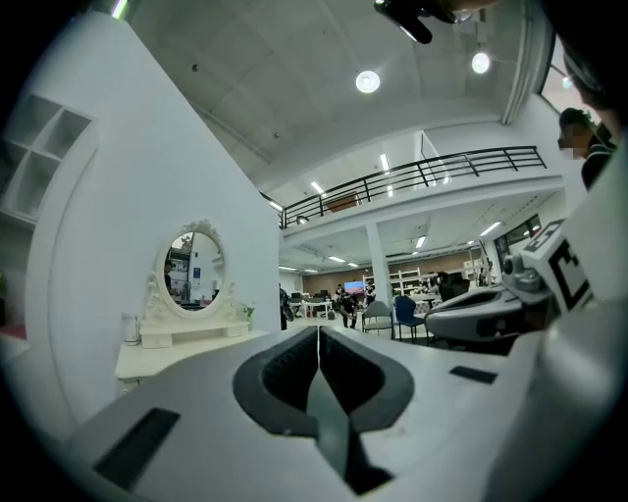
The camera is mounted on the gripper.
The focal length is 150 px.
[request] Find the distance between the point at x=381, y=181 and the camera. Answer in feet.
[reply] It's roughly 12 feet from the lens.
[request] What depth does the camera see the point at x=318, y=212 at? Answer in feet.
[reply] About 13 feet from the camera.
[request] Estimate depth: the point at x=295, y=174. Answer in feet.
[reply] The camera is 15 feet from the point at x=295, y=174.
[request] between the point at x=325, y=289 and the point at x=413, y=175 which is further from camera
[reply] I'd go with the point at x=325, y=289.
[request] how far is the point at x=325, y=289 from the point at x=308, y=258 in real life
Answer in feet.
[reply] Roughly 5 feet.
